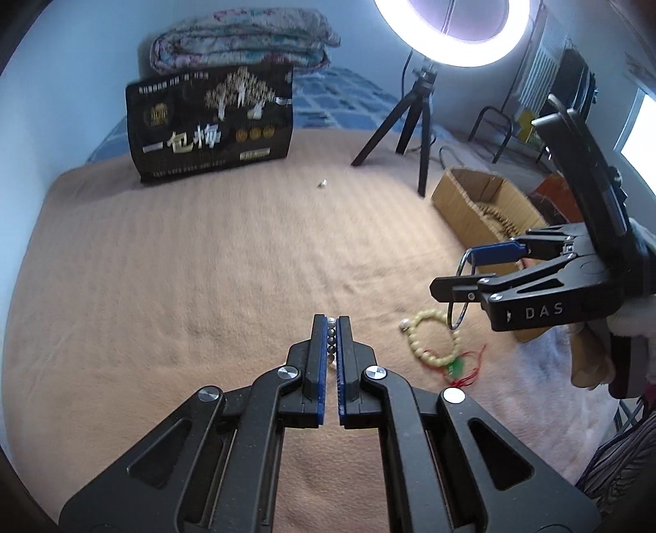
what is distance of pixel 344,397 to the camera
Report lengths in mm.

Its depth is about 70 mm.

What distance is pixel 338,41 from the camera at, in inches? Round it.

Its depth is about 28 in.

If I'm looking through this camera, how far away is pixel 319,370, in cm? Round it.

Looks like 8 cm.

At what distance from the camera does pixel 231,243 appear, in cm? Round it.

Estimated at 25 cm.

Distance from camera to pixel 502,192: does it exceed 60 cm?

no

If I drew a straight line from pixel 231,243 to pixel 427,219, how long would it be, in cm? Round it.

The distance is about 26 cm.

